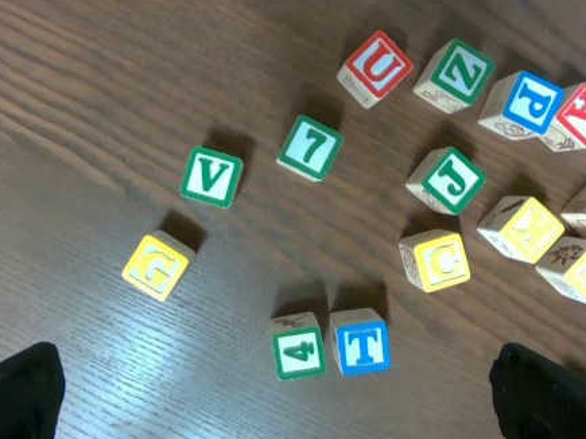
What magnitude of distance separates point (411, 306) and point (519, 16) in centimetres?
20.4

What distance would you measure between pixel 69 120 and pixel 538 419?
0.942 feet

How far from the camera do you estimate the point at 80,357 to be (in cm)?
28.4

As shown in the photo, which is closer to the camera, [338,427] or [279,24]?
[279,24]

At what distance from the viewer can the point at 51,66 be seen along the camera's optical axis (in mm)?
270

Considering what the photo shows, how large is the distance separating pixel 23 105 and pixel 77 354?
166mm

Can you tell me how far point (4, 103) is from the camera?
0.883 ft

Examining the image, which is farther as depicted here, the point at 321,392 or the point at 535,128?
the point at 321,392

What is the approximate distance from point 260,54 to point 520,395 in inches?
9.77

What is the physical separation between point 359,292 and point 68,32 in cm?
25.3

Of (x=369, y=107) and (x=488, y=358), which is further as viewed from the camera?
(x=488, y=358)

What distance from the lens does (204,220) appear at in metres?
0.28

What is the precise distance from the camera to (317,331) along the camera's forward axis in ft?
0.87

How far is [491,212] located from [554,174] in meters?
0.05

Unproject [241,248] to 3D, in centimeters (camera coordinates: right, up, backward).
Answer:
(-3.4, -1.9, -28.7)

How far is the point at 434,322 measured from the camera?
0.30 metres

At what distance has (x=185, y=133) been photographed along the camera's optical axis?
279 mm

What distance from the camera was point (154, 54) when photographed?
0.27 metres

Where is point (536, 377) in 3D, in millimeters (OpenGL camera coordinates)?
(44, -29, -81)

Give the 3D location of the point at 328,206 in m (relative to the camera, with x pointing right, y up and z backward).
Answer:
(0.023, 0.008, -0.289)

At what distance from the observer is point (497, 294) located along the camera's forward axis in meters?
0.30
